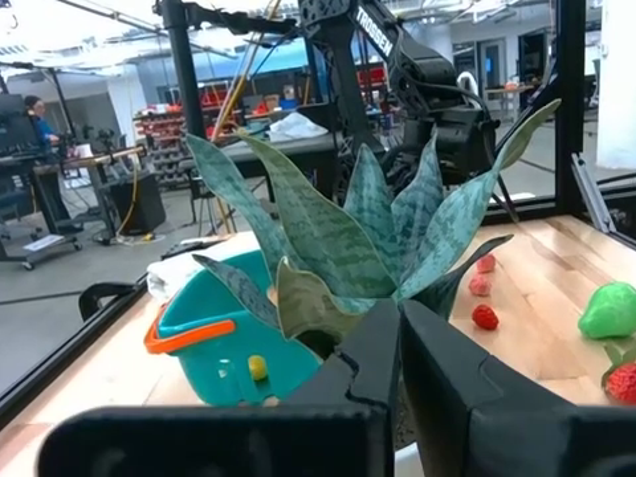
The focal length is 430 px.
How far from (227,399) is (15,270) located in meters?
4.27

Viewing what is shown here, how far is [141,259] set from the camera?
3614mm

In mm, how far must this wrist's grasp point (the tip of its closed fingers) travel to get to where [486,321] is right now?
374

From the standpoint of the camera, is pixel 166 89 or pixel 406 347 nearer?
pixel 406 347

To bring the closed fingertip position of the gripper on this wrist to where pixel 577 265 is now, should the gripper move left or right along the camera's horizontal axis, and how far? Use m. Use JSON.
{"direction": "right", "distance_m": 0.322}

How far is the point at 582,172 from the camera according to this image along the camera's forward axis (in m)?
0.69

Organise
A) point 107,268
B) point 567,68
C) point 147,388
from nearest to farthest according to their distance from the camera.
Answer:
point 147,388 → point 567,68 → point 107,268

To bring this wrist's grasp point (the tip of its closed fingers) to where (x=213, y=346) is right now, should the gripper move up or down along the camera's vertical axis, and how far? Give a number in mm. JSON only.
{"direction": "down", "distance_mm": 71}

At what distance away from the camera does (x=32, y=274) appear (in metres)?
3.72

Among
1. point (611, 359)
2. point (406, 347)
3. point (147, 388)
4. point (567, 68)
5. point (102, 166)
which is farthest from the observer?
point (102, 166)

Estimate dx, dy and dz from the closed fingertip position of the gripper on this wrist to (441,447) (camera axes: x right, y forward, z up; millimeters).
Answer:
(0, -40, -14)

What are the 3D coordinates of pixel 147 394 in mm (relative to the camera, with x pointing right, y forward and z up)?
(-180, 471, -166)

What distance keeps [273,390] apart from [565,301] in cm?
33.4

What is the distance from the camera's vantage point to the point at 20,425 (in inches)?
18.02

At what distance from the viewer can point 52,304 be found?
3.09m

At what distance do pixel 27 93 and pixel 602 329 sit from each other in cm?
540.7

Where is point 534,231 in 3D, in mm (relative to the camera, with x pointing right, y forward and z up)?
(352, 665, 12)

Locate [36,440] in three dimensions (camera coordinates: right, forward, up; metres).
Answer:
(-0.266, 0.428, -0.192)

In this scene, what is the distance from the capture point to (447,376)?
2.54 inches

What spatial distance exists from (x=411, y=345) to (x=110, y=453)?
60 millimetres

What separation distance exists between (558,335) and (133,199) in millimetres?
4193

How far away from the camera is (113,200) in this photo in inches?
162.63

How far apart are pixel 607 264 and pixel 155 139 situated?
4174 millimetres

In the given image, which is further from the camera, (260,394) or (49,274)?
(49,274)

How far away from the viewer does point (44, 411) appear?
474 mm

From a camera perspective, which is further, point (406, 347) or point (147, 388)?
point (147, 388)

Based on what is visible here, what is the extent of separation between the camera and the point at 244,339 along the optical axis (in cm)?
36.8
